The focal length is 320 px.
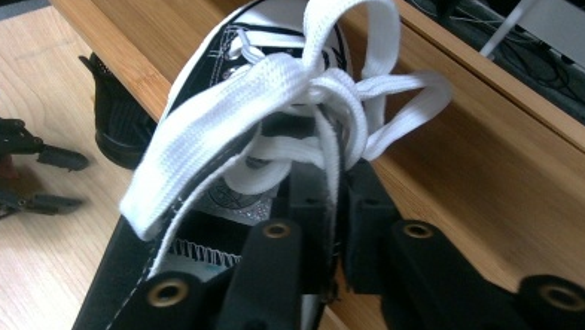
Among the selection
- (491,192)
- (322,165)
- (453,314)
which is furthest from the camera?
(491,192)

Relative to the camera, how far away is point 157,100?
18.5cm

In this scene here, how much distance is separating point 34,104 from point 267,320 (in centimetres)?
46.5

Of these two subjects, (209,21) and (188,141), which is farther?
(209,21)

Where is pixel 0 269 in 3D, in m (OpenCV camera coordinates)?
(-0.267, 0.096, 0.297)

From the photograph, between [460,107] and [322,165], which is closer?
[322,165]

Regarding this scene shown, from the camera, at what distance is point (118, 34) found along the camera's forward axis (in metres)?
0.205

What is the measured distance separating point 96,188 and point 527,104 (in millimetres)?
406

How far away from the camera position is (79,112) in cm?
39.1

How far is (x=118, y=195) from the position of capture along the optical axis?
347 millimetres

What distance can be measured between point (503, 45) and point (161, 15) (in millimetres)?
1901

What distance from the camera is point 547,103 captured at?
9.26 inches

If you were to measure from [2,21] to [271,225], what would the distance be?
57.9 cm

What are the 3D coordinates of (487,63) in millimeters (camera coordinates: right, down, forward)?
(152, -80, 250)

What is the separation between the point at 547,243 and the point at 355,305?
123mm

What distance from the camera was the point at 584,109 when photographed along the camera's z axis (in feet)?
4.867

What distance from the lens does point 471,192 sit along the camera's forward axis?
0.191 meters

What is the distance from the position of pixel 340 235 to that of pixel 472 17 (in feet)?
6.286

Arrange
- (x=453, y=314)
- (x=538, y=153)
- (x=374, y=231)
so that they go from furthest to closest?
(x=538, y=153) > (x=374, y=231) > (x=453, y=314)

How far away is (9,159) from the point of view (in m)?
0.321

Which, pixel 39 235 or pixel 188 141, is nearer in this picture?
pixel 188 141

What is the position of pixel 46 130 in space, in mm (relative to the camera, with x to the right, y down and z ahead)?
(-283, -40, 373)

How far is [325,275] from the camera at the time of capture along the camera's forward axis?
8.1 centimetres
